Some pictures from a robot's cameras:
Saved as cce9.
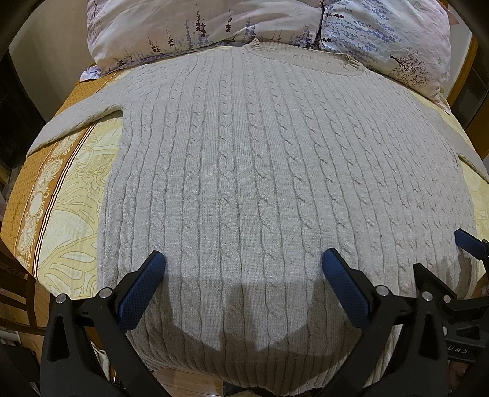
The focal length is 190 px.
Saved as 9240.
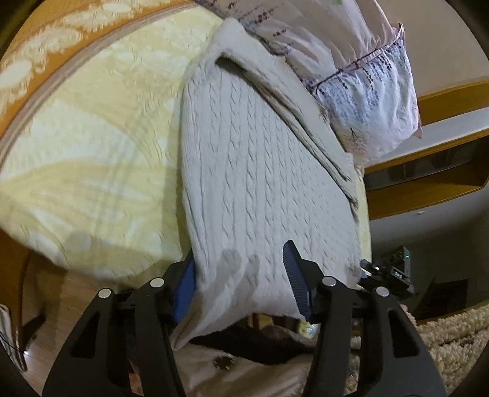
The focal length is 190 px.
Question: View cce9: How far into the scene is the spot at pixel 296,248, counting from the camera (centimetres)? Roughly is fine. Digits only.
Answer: 11

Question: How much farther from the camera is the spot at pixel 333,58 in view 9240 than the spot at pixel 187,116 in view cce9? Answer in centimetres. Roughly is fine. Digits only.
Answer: 16

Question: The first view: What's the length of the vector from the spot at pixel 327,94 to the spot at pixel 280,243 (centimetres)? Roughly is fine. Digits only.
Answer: 19

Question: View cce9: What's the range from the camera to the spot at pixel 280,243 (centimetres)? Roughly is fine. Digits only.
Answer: 11

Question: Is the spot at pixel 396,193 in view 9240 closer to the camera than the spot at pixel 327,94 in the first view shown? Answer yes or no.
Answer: no

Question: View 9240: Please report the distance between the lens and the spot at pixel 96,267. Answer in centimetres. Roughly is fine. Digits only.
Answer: 8

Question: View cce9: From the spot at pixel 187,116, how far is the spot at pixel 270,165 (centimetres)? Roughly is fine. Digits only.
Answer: 10

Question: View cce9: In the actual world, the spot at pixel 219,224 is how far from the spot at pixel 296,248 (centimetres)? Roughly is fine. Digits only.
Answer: 5

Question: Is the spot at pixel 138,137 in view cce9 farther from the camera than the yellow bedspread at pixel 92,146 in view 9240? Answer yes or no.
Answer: yes

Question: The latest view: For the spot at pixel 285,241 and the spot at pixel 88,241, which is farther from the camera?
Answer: spot at pixel 285,241

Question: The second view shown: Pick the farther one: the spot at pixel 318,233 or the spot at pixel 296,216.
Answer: spot at pixel 318,233

